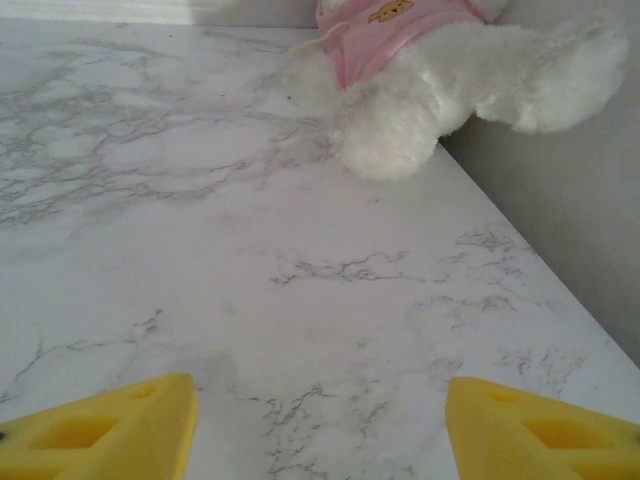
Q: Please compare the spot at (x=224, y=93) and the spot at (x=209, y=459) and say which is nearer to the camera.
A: The spot at (x=209, y=459) is in front.
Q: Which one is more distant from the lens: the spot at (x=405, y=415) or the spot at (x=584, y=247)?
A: The spot at (x=584, y=247) is farther.
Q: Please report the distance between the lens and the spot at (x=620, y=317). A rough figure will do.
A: Roughly 279 mm from the viewpoint.
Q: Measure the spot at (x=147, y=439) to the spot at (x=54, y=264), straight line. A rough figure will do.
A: It comes to 185 mm.
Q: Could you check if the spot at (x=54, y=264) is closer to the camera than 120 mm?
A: No
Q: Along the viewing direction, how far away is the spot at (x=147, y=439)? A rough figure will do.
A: Its depth is about 69 mm.
